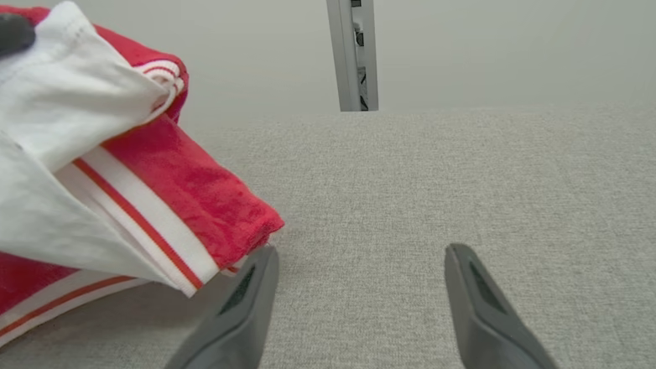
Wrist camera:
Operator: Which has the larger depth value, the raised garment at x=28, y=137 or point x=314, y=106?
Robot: Point x=314, y=106 is farther.
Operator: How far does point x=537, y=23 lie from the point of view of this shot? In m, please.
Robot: About 0.602 m from the camera.
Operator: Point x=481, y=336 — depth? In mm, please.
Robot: Roughly 75 mm from the viewpoint.
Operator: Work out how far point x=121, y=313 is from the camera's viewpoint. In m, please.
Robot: Around 0.203 m.
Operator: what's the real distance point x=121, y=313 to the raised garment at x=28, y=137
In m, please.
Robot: 0.100 m or so.
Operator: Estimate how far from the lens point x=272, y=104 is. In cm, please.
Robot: It's roughly 72.8 cm from the lens.
